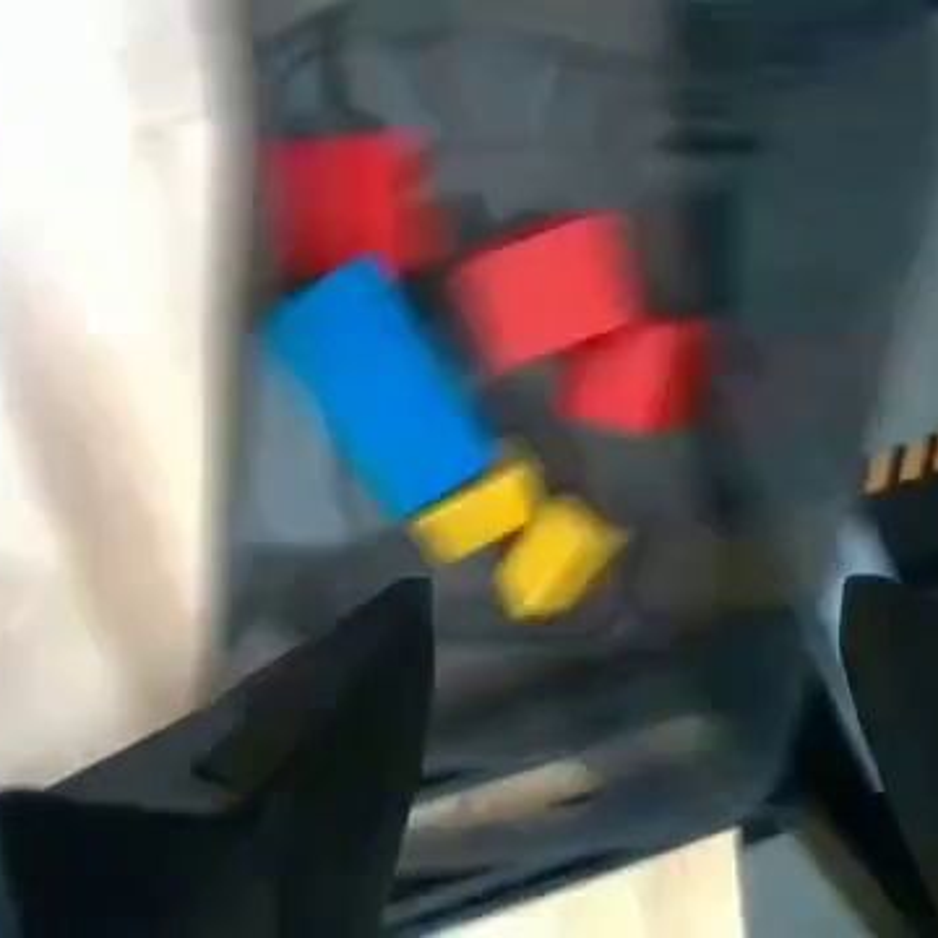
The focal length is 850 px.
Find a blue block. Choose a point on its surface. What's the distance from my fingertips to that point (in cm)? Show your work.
Where the fingertips would meet: pixel (629, 625), depth ≈ 11.0 cm
Blue block: pixel (345, 337), depth ≈ 21.5 cm
Ahead = object depth − fingertip depth = 21.5 − 11.0 = 10.5 cm
Right of the fingertips ≈ -6.3 cm
Down from the fingertips ≈ -5.5 cm
Straight-line distance = √(ahead² + right² + down²) = √(10.5² + (-6.3)² + (-5.5)²) = 13.4 cm
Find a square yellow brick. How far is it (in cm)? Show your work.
Pixel: (571, 543)
Edge pixels: (513, 617), (593, 511)
Apparent size = √((593 − 513)² + (617 − 511)²) = 133 px
Real size ≈ 4.2 cm
Distance = focal length × real size / apparent size = 850 × 4.2 / 133 = 26.8 cm
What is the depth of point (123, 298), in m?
0.211
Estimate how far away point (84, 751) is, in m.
0.252
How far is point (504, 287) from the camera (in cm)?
22.3
